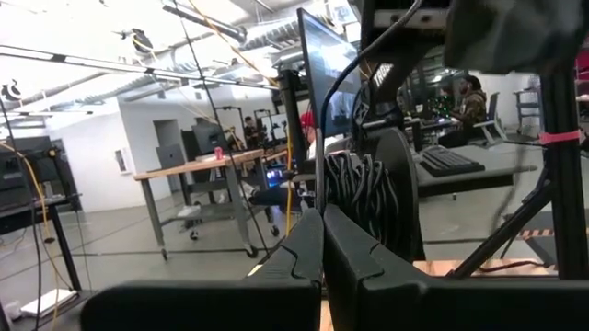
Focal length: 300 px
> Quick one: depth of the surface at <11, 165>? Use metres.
approx. 2.07 metres
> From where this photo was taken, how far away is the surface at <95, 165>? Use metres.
approx. 5.48 metres
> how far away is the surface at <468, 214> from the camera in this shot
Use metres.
approx. 3.00 metres
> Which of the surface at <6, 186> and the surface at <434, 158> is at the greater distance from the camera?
the surface at <6, 186>
